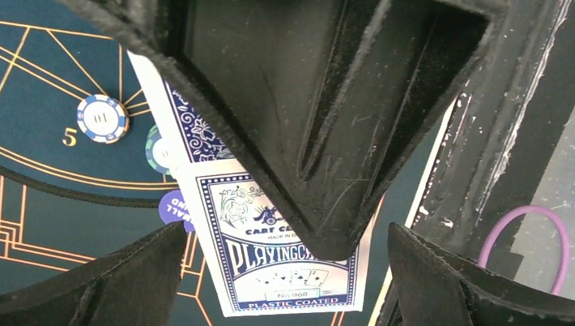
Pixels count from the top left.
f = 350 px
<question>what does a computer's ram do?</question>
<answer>it temporarily holds the data and programs the computer is using so it can get to them quickly.</answer>
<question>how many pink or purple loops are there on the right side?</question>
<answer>just one</answer>
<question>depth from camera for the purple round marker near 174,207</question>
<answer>33.5 centimeters</answer>
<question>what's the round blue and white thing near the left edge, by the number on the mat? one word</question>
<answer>chip</answer>
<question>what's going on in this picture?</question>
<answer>a dark gripper is over a blue and white box of playing cards, with some round chips on a dark table mat with gold lines.</answer>
